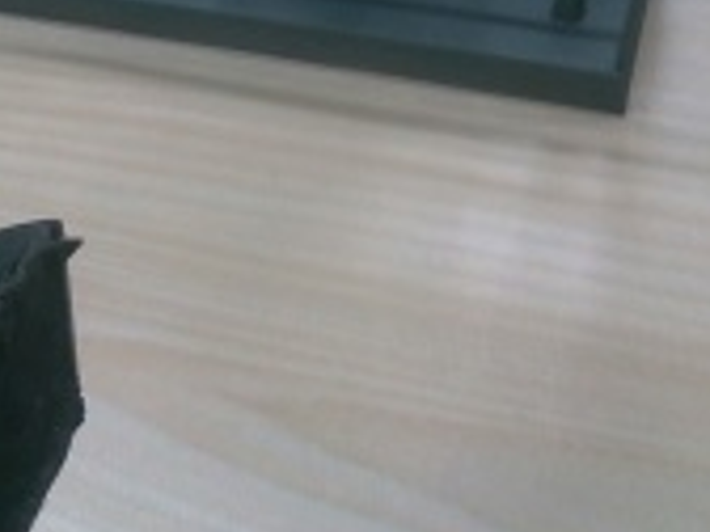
Figure out whether pixel (103, 453) or pixel (310, 230) is nearer the camera. Pixel (103, 453).
Figure out whether pixel (699, 483) or pixel (289, 306) is nearer the camera. Pixel (699, 483).
Find the distance between pixel (99, 415) and the camera. About 19.5 centimetres.
